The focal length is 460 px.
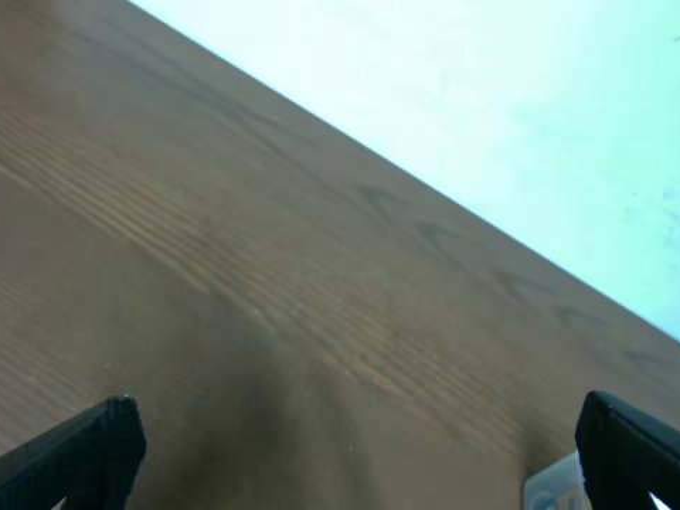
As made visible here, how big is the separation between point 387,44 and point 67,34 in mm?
366

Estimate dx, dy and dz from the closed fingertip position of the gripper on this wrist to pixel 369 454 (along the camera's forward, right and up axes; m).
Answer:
(0.243, 0.020, -0.113)

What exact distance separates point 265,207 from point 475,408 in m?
0.28

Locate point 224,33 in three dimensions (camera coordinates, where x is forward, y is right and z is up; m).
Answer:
(0.610, -0.153, 0.293)

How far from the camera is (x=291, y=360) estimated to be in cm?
36.4

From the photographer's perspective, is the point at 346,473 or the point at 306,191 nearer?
the point at 346,473

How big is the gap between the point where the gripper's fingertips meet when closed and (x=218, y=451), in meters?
0.23

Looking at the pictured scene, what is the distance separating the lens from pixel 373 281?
46.3 cm

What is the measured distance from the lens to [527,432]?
0.42 meters

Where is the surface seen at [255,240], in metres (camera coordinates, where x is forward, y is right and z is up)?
(0.433, -0.079, 0.014)

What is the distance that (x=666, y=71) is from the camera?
0.47m

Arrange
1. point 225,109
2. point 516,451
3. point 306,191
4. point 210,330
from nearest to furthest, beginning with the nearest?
point 210,330 < point 516,451 < point 306,191 < point 225,109

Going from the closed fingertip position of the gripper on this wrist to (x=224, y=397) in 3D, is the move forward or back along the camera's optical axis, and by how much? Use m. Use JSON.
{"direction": "forward", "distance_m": 0.226}

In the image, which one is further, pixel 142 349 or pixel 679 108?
pixel 679 108

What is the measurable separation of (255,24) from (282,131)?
146 mm

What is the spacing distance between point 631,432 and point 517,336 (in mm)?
456

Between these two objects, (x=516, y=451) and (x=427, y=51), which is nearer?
(x=516, y=451)

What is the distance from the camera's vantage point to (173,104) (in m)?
0.52

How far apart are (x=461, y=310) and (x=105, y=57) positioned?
48.8 cm

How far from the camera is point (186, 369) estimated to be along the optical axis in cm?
32.4

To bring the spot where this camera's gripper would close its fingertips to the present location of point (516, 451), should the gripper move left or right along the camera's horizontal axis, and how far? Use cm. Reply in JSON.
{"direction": "right", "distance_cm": 15.3}

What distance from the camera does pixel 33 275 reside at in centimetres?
32.3

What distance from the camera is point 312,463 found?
0.32 m

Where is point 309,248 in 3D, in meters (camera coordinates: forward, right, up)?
(0.456, -0.030, 0.006)

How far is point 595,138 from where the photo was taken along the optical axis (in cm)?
53.4

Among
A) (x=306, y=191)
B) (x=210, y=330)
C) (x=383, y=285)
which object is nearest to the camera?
(x=210, y=330)

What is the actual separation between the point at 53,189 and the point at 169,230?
9.5 cm
